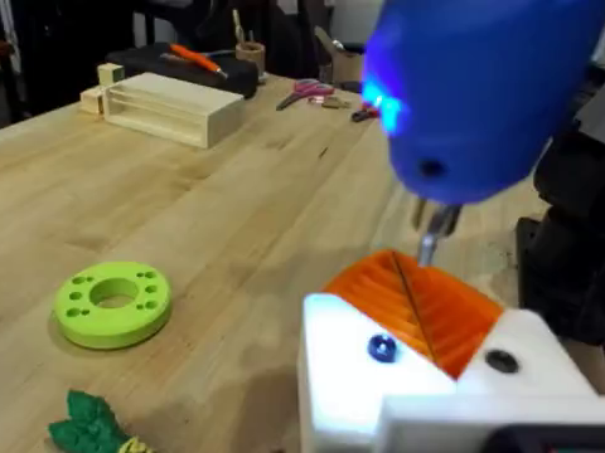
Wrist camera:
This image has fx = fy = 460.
The surface at (368, 247) appears at a camera distance of 19.7 inches.
The surface at (552, 232) appears at a camera distance of 18.4 inches.
In this image, the depth of the surface at (173, 159) is roughly 24.4 inches.
The distance between the lens and the surface at (344, 101) is 35.6 inches.
